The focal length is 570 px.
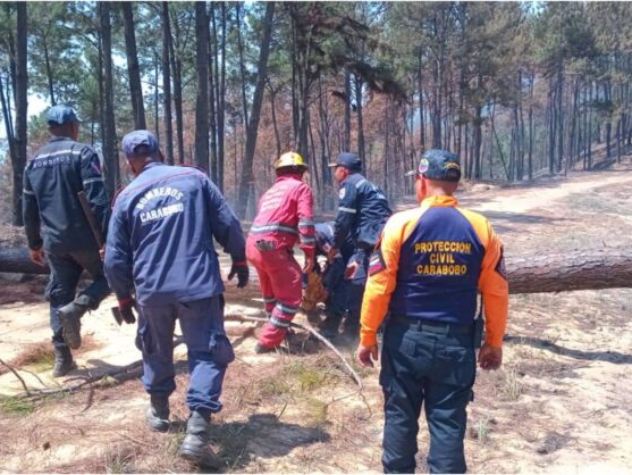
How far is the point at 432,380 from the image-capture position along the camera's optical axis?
112 inches

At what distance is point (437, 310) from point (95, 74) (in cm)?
3109

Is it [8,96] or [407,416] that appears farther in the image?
[8,96]

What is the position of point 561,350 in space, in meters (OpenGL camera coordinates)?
(2.52, -1.16, -5.92)

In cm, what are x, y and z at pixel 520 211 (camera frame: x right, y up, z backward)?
(694, 87, -1956)

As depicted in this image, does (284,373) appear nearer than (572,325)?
Yes

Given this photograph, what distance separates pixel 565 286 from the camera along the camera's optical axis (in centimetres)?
621

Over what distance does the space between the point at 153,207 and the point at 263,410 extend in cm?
167

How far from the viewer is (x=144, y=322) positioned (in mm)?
3471

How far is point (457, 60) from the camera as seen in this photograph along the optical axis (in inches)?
1378

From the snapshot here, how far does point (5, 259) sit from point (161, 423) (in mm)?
5183

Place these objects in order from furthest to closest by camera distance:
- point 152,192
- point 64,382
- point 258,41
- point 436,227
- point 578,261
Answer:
point 258,41, point 578,261, point 64,382, point 152,192, point 436,227

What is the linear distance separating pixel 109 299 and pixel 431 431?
4944 mm

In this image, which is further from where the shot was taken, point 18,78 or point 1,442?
point 18,78

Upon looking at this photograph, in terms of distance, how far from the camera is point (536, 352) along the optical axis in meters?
5.76

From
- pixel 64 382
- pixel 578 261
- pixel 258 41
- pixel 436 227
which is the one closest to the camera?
pixel 436 227

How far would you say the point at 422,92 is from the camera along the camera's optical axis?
39.0 m

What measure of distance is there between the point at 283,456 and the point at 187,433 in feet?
2.02

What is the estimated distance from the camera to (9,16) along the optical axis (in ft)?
75.7

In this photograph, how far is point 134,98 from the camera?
42.0ft

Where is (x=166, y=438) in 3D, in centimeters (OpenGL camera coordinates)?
(-92, -123, -351)

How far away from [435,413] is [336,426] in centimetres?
120

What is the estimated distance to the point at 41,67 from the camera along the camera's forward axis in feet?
101
